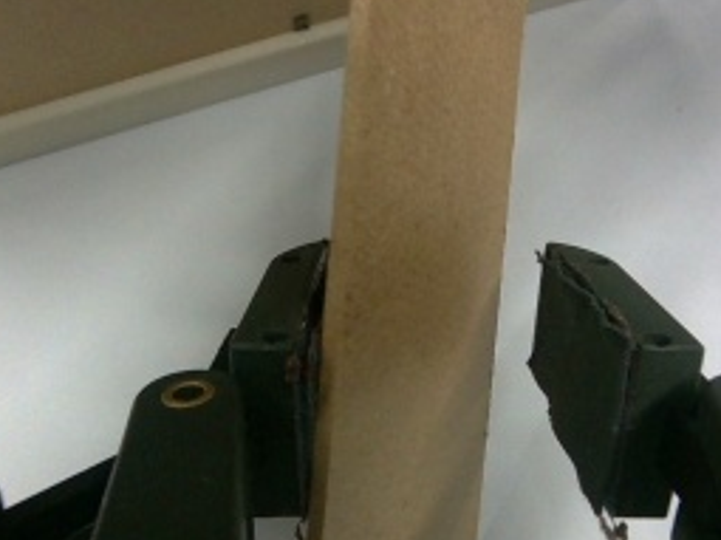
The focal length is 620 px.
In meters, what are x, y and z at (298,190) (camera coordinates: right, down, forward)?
(-0.018, -0.023, 0.181)

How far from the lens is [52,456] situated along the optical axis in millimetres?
151

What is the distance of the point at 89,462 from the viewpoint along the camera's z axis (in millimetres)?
149

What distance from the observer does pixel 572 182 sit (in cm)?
17.4

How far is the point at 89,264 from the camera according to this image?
17.5 cm

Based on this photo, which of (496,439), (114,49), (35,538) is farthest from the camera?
(114,49)

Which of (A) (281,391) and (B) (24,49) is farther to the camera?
(B) (24,49)

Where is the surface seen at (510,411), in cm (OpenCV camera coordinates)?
(3.6, 3.4, 14.6)

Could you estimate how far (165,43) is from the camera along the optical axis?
0.173m

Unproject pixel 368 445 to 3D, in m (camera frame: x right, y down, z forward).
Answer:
(0.001, 0.020, 0.069)

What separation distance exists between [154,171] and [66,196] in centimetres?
2.7

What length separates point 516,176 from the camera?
0.177 meters

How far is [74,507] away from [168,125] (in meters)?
0.154

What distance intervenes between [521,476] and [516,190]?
79 mm

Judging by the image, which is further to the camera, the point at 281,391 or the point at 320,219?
the point at 320,219

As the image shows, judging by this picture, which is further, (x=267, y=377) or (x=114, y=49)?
(x=114, y=49)

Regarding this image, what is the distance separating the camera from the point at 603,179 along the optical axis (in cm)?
17.4

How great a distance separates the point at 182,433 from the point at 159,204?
0.131 m

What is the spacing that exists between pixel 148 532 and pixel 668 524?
12.2 centimetres

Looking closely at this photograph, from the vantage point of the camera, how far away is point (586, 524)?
13.3 cm

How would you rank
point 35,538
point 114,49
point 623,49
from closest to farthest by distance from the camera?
point 35,538
point 114,49
point 623,49

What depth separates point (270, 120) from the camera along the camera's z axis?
0.195 meters

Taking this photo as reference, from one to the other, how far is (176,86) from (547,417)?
0.459 feet
